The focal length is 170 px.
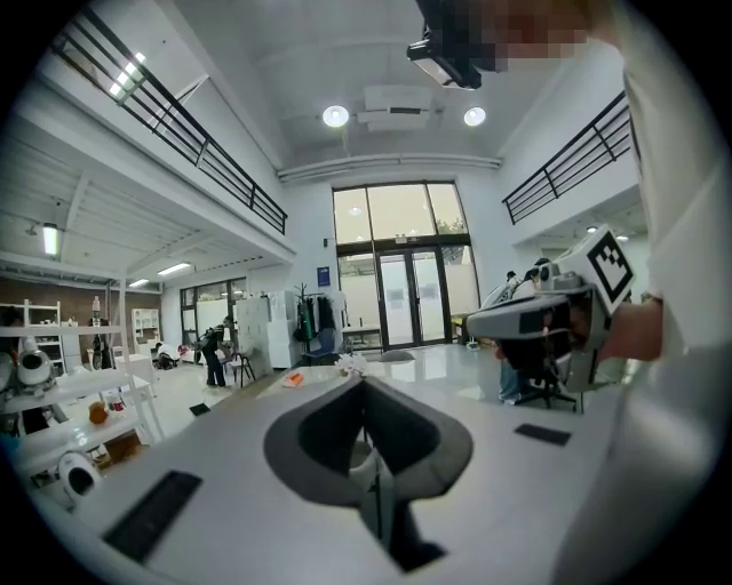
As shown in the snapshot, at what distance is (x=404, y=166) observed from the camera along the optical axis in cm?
401.9

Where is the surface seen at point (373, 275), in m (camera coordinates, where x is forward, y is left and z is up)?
(4.174, -0.231, 0.415)

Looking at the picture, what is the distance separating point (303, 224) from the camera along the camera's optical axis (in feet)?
13.421

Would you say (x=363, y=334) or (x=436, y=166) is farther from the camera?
(x=436, y=166)

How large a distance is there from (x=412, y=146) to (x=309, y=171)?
285.6 cm

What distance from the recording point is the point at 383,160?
3.813m

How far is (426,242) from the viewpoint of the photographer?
411.1 cm

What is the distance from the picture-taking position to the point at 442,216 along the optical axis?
4229 millimetres

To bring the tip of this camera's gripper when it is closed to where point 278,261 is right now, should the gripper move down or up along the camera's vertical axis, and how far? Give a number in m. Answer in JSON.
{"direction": "up", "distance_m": 0.782}

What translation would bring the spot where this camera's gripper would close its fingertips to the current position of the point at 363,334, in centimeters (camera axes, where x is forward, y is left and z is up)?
(290.0, 2.2, -67.9)

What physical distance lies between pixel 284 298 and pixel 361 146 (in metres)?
4.421

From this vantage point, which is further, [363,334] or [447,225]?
[447,225]

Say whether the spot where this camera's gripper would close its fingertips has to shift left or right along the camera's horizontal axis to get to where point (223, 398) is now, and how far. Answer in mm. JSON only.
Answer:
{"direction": "left", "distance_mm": 2502}

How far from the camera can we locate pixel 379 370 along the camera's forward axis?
1.125 m

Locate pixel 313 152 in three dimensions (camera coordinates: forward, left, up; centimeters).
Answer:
(401.4, 141.5, 399.8)

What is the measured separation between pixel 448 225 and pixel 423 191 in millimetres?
1224

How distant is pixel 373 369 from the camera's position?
1.151m

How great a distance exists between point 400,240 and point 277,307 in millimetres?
3316

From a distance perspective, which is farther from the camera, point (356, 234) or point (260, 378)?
point (356, 234)

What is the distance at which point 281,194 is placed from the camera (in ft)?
13.275

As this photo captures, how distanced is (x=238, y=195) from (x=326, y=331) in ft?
9.509

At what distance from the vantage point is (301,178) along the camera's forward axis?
398.5cm

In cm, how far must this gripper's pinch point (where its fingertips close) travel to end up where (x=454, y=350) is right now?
397.2

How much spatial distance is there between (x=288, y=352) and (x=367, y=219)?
12.067 feet

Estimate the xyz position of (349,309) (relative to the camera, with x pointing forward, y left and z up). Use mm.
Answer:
(4124, 348, -389)
